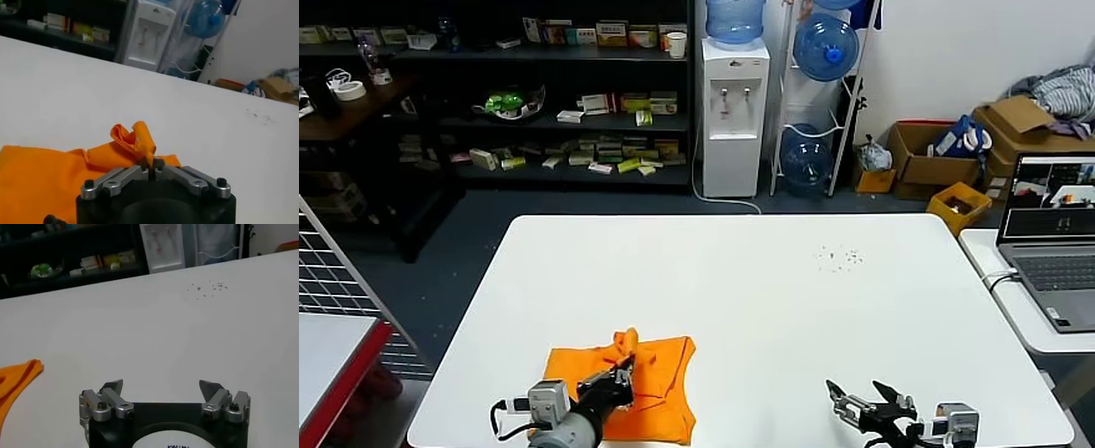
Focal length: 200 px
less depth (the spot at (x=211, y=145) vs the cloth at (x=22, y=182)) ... The cloth at (x=22, y=182).
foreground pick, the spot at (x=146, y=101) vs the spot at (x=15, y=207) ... The spot at (x=15, y=207).
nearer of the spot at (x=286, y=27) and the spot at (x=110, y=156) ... The spot at (x=110, y=156).
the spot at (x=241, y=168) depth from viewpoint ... 42.6 cm.
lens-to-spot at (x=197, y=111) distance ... 56.6 cm.
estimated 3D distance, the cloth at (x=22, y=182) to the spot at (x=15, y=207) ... 2.9 cm.
